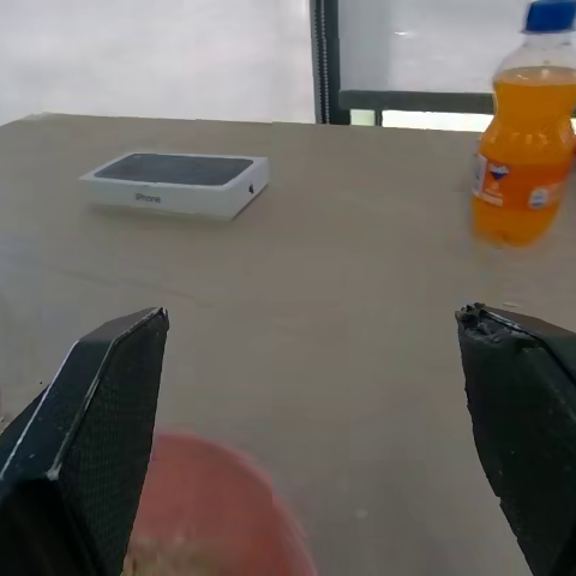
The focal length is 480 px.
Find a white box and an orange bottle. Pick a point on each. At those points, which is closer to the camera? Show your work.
White box: pixel (196, 185), depth ~ 44.2 cm
Orange bottle: pixel (540, 81), depth ~ 29.8 cm
Depths: 29.8 < 44.2
Closer: orange bottle
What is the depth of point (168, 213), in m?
0.465
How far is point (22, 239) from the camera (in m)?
0.462
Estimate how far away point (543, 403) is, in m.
0.068
